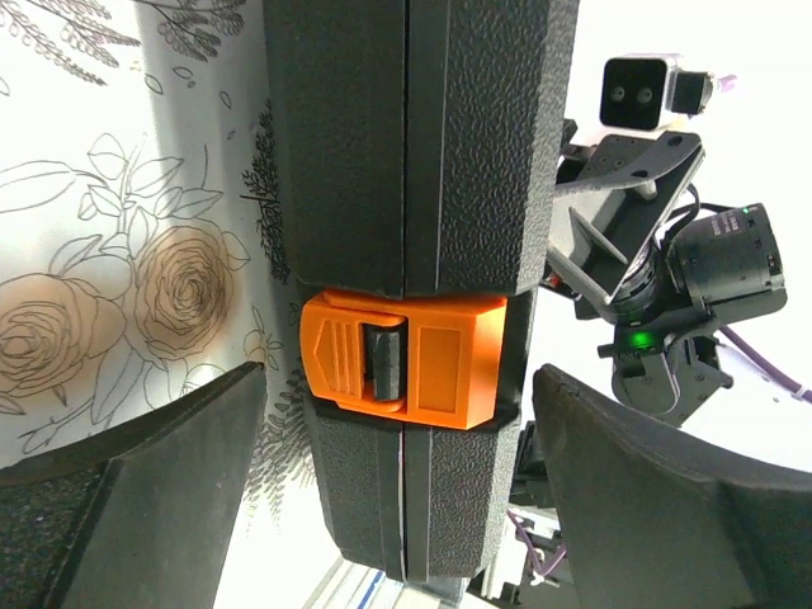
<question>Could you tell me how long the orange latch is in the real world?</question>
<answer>roughly 5 cm</answer>
